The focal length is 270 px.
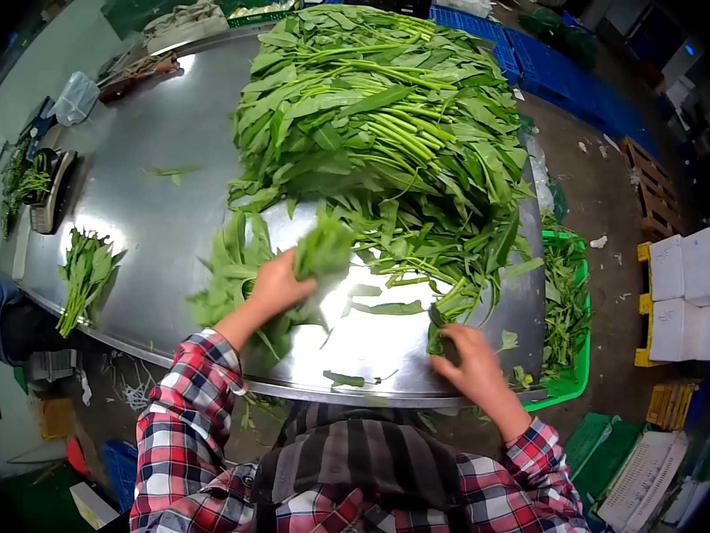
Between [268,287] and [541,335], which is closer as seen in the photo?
[268,287]

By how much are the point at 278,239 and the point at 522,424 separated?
1.731ft

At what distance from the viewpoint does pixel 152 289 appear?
50.4 cm

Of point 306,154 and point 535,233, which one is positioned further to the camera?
point 535,233

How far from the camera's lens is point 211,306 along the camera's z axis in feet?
1.446

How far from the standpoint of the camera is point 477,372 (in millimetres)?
324

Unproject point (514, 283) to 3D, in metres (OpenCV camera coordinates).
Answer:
(0.329, 0.036, 0.497)

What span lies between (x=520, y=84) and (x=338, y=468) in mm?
2337

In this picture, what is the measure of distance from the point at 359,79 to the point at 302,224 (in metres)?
0.293

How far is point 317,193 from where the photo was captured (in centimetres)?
52.7

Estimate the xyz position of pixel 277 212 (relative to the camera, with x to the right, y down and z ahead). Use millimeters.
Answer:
(-156, -108, 531)

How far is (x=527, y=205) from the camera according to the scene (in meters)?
0.531

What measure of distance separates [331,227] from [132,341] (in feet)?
1.789

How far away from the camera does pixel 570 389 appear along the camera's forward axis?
0.654m

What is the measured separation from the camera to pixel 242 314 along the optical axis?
0.357 meters

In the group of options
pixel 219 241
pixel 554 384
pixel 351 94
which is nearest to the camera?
pixel 351 94

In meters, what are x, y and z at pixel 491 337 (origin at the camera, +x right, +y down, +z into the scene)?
(0.268, 0.139, 0.475)

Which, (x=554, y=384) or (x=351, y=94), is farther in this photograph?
(x=554, y=384)

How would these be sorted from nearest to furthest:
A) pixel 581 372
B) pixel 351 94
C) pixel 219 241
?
pixel 351 94 < pixel 219 241 < pixel 581 372

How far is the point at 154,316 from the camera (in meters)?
0.491

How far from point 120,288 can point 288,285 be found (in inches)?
19.71

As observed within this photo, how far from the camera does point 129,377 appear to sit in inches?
44.06

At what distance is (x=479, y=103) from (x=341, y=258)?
33.4cm
